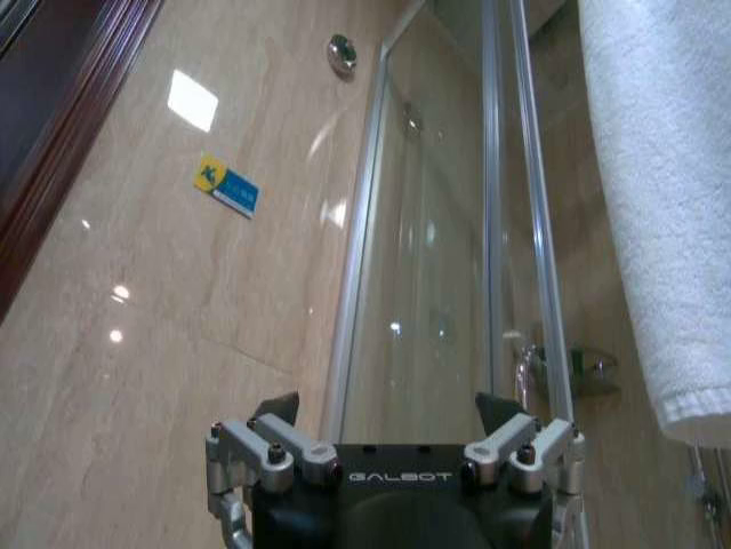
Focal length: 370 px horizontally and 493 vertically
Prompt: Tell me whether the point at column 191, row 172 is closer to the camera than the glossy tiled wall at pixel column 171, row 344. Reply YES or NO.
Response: NO

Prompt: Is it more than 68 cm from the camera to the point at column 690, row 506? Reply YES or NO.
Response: YES

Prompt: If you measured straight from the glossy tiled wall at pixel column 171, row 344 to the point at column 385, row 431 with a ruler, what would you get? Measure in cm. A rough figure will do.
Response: 37 cm

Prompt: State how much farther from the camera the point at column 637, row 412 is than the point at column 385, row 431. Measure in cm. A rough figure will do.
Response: 39 cm

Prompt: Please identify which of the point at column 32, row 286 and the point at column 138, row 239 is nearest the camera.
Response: the point at column 32, row 286

